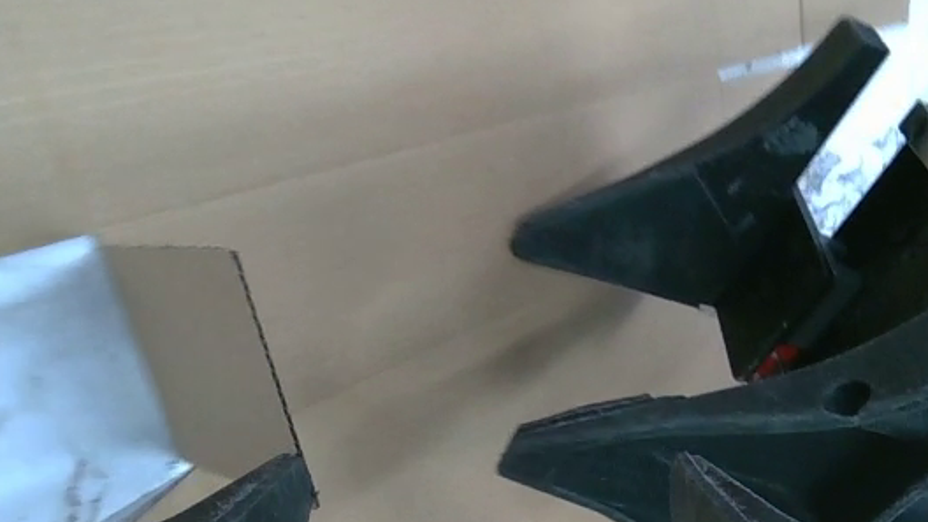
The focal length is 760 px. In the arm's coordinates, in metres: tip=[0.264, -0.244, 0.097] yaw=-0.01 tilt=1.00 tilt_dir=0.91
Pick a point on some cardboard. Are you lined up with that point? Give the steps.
Cardboard: pixel (306, 106)
Spot straight below the gripper: (287, 414)
Error right in the picture ≈ 0.008 m
Error up in the picture ≈ 0.082 m
Picture right, in the arm's axes = (cos(yaw), sin(yaw)) = (cos(-0.01), sin(-0.01)) = (1.000, -0.010)
Picture up, in the arm's axes = (-sin(yaw), cos(yaw)) = (0.010, 1.000)
Move = error right · picture right + error up · picture up = 0.008 · (1.000, -0.010) + 0.082 · (0.010, 1.000) = (0.009, 0.082) m
Target = tip + move = (0.264, -0.244) + (0.009, 0.082) = (0.273, -0.162) m
Length of the move = √(0.009² + 0.082²) = 0.082 m
Lined up (within 0.02 m)? 0.082 ≥ 0.02, so no
